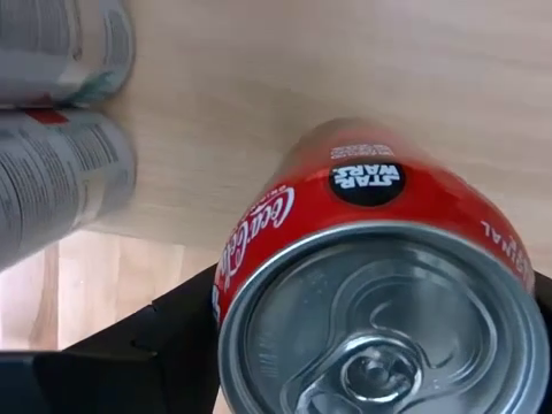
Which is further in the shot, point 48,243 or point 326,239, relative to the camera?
point 48,243

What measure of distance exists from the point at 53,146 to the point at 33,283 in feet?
0.580

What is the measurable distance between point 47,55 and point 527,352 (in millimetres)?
160

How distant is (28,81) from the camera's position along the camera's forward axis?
5.09 inches

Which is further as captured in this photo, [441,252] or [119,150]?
[119,150]

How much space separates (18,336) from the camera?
29.0 cm

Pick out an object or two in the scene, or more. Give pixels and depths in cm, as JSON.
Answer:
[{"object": "red cola can", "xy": [376, 207], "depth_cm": 6.3}]

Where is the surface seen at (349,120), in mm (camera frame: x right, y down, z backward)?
(33, -39, -167)

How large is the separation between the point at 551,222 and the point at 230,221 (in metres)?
0.156

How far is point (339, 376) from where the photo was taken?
6.9 cm

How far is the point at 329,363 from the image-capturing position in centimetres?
6.9

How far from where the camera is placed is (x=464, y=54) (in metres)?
0.155

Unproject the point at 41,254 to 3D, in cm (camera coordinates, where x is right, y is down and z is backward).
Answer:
(-16.1, 3.3, -26.7)

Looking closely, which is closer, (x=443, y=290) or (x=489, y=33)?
(x=443, y=290)

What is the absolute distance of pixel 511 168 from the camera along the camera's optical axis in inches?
6.44

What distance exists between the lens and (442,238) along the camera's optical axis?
0.195ft

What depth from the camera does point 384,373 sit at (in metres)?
0.068

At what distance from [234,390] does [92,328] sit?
0.806 feet
